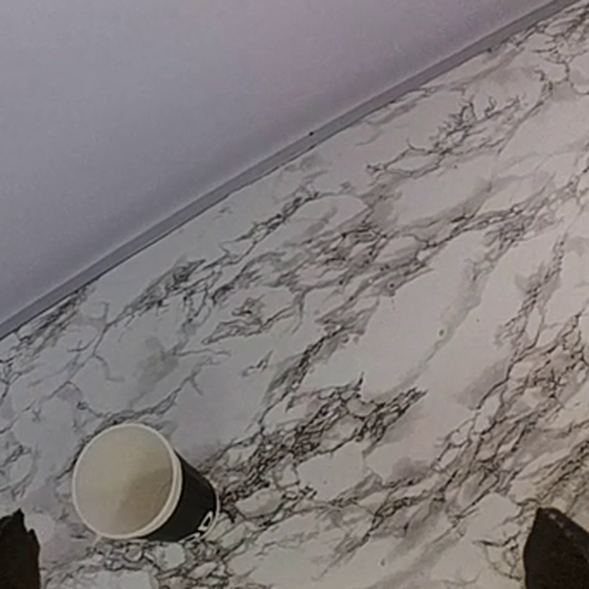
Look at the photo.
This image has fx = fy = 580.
how far sideways is the black coffee cup @ column 135, row 489 from the tool tip left: 10.2 centimeters
What's the approach distance from the fingertips to the black coffee cup @ column 135, row 489? 21.9 centimeters
